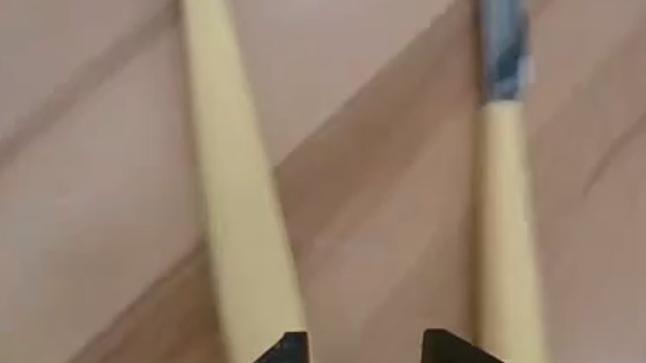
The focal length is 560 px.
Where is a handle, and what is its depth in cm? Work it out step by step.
Location: (510, 292)
Edges: (480, 246), (535, 240)
Size in pixels = √((535 - 480)² + (246 - 240)²) = 55 px
Real size ≈ 1.7 cm
Distance = focal length · real size / size in pixels = 560 · 1.7 / 55 = 17.3 cm
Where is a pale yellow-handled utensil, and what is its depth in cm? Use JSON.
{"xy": [510, 336], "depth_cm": 16.1}
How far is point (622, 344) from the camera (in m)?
0.193
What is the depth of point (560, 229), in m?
0.184
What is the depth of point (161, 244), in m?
0.139
